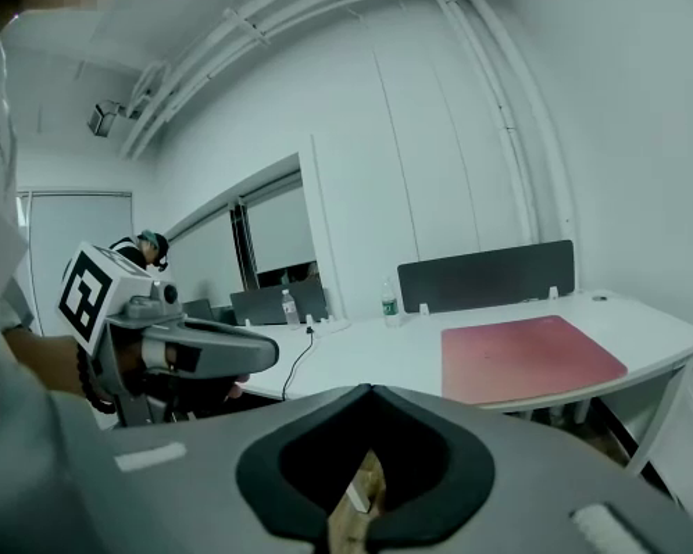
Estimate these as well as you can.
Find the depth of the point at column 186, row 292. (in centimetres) 212.9 cm
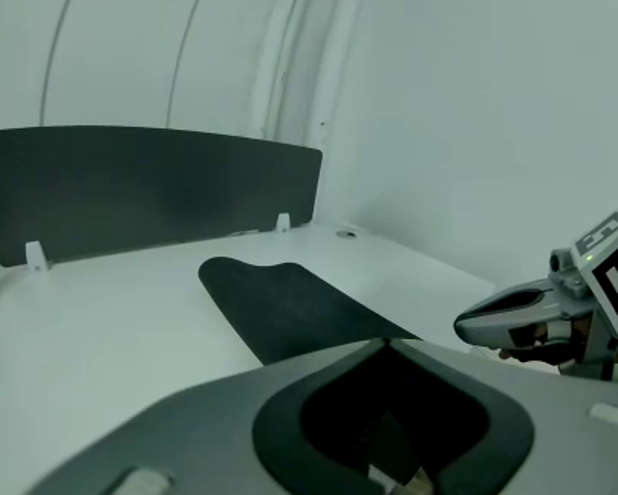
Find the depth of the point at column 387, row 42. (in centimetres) 63.0 cm
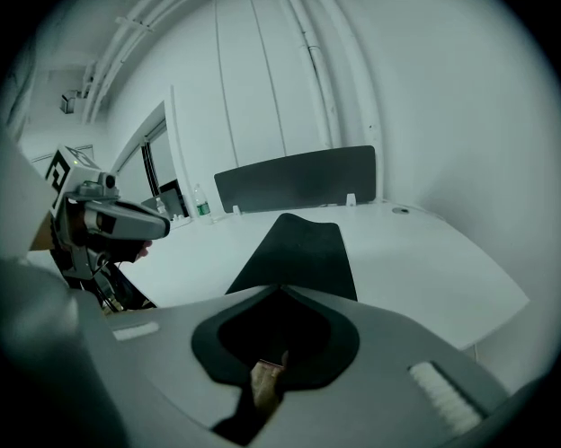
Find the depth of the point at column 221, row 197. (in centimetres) 74.3 cm
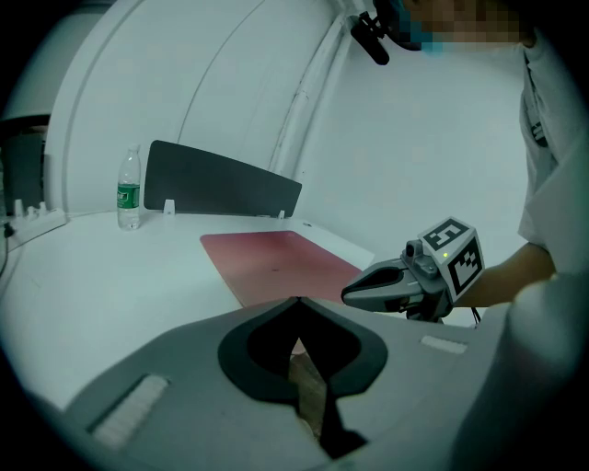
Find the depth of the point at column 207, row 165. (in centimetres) 43.9 cm
